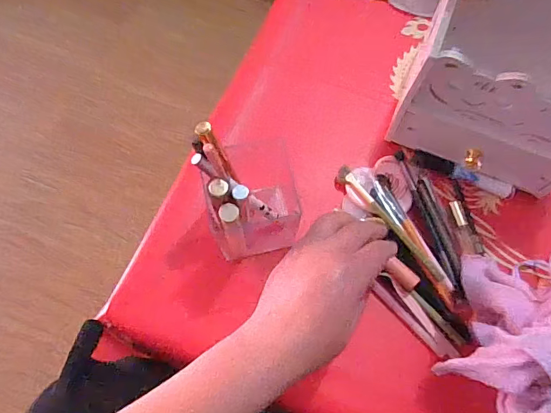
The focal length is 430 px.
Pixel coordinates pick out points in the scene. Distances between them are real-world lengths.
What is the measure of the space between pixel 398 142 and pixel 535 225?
17.0cm

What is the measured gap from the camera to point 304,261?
0.32 meters

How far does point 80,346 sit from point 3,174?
71.8 cm

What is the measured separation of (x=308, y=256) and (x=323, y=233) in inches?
1.01

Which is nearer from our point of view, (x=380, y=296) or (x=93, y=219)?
(x=380, y=296)

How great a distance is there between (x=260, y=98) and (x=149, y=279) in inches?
9.19

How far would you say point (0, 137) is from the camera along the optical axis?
960mm

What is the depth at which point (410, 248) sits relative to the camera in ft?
1.36

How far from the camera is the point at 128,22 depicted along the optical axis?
1103 millimetres

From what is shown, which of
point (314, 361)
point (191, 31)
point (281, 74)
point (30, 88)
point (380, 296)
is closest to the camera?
point (314, 361)

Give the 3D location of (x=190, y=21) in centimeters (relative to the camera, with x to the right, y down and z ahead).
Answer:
(-22.4, -48.7, 113.5)

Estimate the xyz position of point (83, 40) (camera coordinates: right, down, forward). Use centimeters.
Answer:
(-46.5, -40.4, 105.6)

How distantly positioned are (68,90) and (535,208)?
3.236 feet

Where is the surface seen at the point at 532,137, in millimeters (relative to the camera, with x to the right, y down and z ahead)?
(236, -63, 385)

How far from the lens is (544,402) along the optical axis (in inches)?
10.63

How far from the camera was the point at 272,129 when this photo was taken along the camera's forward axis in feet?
1.57

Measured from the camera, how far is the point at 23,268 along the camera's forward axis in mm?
832

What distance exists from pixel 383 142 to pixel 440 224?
0.361ft

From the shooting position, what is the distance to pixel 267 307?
313 mm

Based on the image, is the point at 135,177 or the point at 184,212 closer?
the point at 184,212

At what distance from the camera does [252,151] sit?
0.46 meters

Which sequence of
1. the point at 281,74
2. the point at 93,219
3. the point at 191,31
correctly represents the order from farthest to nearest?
the point at 191,31 > the point at 93,219 > the point at 281,74

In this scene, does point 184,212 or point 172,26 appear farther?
point 172,26
